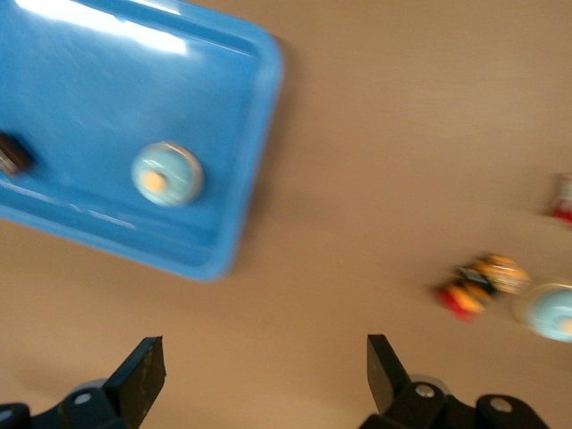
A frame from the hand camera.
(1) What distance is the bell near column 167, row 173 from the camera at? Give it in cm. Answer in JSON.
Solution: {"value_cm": 34}
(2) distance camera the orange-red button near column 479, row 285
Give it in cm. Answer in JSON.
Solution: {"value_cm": 35}
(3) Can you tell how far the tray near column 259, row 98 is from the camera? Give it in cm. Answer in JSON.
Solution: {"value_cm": 31}
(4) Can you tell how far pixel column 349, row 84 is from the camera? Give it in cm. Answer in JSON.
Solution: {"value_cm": 33}
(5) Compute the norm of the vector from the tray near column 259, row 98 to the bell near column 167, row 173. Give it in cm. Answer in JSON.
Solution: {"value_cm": 12}
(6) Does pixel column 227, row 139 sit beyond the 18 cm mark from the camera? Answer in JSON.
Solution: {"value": true}
